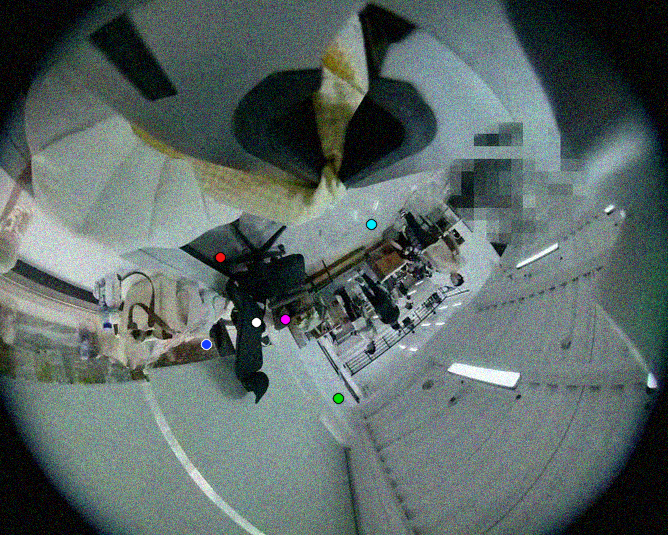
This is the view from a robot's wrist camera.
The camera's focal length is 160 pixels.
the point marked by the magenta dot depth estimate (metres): 1.32
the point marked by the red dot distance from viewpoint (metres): 1.17
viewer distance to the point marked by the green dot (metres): 2.21
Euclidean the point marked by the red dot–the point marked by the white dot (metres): 0.63
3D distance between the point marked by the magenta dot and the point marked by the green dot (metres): 2.08
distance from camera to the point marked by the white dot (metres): 1.08
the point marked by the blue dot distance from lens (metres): 1.05
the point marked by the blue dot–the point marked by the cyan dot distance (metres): 2.62
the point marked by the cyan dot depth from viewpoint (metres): 2.51
